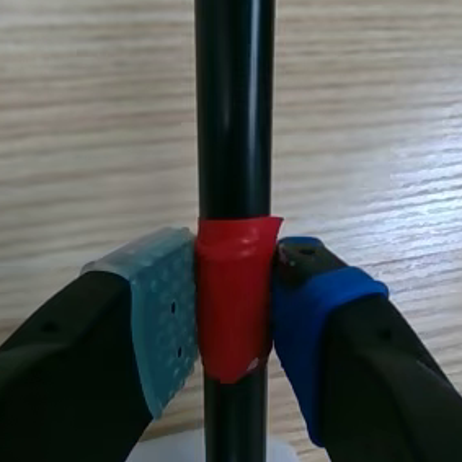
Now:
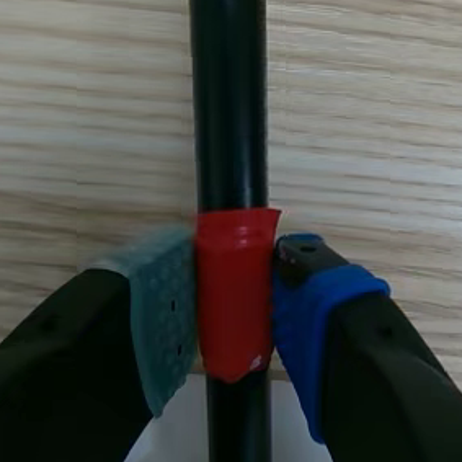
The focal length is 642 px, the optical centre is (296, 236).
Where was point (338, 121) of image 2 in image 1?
[151, 212]
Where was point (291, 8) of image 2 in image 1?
[90, 135]
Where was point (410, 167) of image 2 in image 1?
hidden
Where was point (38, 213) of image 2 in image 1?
out of view
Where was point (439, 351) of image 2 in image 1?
hidden
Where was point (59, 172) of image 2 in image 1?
out of view
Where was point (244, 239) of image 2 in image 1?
moved
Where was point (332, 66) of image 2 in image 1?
[134, 171]
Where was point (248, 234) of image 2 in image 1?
moved
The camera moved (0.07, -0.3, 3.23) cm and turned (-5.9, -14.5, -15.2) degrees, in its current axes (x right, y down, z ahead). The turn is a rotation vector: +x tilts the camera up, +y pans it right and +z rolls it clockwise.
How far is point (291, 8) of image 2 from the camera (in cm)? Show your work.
Same point in image 1: (90, 135)
Lens distortion: small
Corrected for the turn = (90, 135) rotated by (5.9, 14.5, 15.2) degrees = (296, 43)
Shift in y = 43 - 8 = 35 px
Pixels from centre = 43 - 236 = -193 px
Depth = (focal length · move down - pixels from centre · move ahead) / shift = (642 · (-0.3) - (-193) · 3.23) / 35 = (-192.6 - (-623.39)) / 35 = 430.79 / 35 = 12.3 cm
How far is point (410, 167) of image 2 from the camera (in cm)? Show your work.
Same point in image 1: hidden, so can't triangulate
Depth ≈ 13.6 cm
